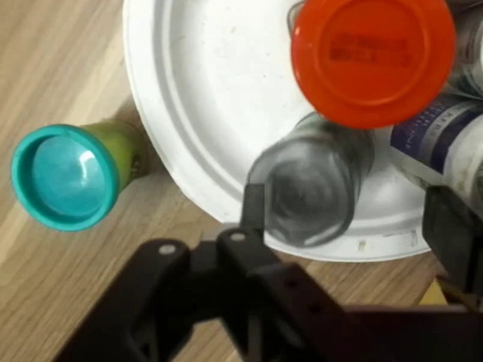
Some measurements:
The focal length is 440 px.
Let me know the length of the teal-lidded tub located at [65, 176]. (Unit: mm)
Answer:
That's around 69mm.
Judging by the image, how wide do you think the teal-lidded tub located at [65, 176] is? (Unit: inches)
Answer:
Probably around 1.9in.
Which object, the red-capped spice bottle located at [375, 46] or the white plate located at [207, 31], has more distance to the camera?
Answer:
The white plate, I'd say.
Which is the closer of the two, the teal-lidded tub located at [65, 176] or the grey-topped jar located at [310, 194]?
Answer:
The grey-topped jar, it seems.
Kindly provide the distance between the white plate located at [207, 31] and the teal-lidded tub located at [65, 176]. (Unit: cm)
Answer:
9.9cm
